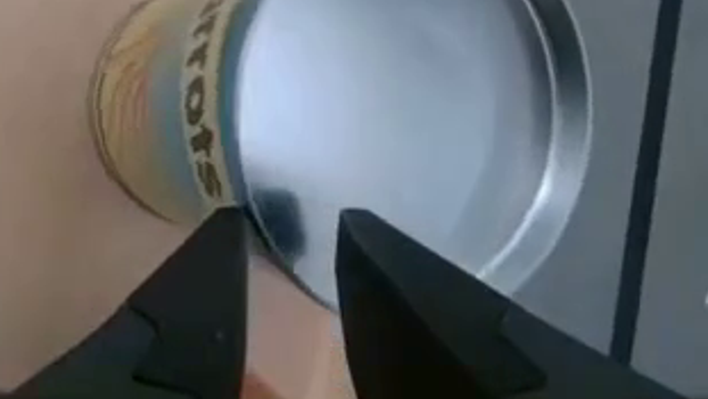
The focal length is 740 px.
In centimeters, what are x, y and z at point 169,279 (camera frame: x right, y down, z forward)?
(-2.0, 0.8, 7.6)

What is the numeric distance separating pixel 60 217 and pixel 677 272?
1.530 meters

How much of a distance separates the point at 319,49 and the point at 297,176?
0.020m

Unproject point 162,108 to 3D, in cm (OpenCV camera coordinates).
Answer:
(-3.6, -1.7, 13.3)

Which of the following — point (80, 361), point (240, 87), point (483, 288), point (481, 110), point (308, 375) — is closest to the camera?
point (80, 361)

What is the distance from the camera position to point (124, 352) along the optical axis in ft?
0.198

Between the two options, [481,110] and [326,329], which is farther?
[326,329]

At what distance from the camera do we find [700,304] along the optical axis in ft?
5.225

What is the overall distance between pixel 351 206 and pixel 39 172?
0.314 feet

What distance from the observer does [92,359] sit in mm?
59

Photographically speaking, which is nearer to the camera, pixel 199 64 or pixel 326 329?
pixel 199 64

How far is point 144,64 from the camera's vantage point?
5.74 inches

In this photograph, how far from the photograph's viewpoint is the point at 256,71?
0.363 feet

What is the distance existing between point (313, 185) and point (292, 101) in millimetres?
14

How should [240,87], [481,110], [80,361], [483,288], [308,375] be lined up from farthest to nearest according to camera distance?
[308,375], [481,110], [240,87], [483,288], [80,361]

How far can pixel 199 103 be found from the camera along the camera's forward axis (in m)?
0.117

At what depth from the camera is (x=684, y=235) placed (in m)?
1.549

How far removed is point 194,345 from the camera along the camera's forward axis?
2.51 inches

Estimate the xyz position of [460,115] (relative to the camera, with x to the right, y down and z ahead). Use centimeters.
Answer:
(1.7, -1.4, 12.7)

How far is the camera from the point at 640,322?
4.939 feet

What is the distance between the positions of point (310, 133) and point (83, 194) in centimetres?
9.3

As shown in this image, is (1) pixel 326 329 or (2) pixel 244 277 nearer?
(2) pixel 244 277
